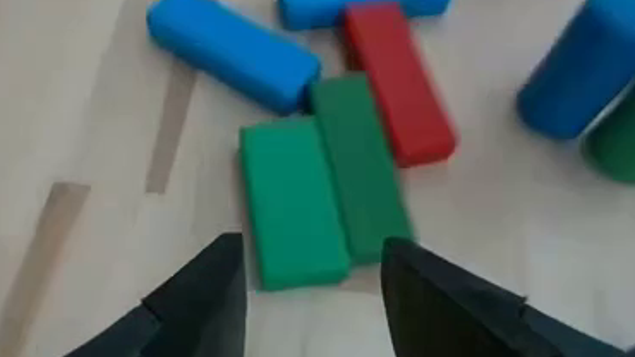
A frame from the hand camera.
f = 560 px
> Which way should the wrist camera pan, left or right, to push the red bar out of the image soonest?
Left
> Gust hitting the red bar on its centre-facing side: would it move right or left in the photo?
Right
